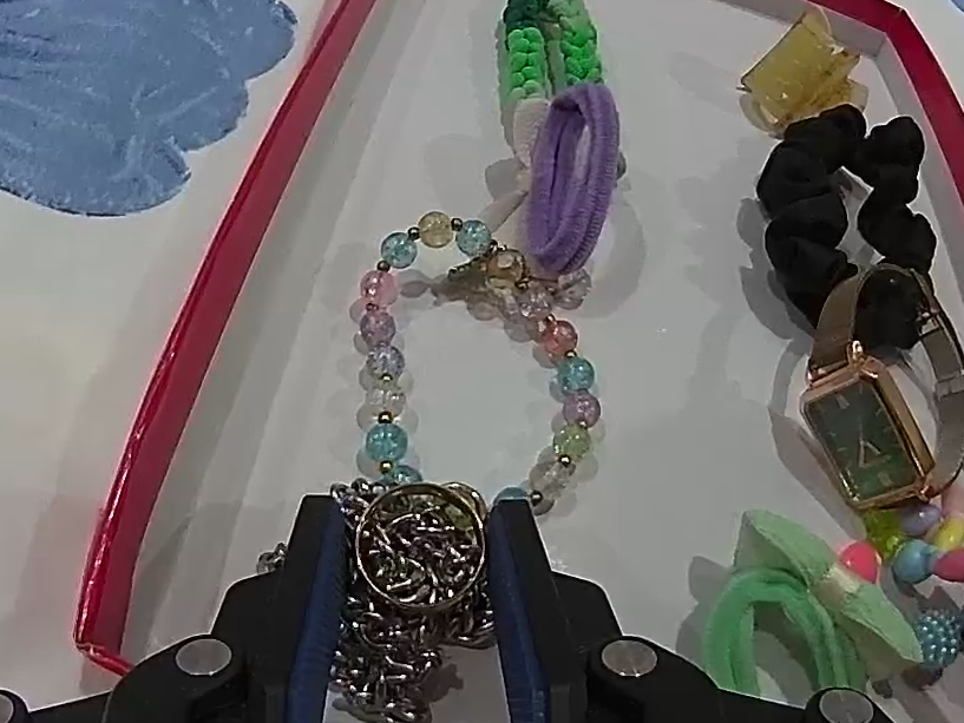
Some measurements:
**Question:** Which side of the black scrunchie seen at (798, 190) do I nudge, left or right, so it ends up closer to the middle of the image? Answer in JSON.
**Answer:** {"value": "right"}

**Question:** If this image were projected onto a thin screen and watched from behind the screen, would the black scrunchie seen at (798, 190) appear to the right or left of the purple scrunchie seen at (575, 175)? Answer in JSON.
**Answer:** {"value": "left"}

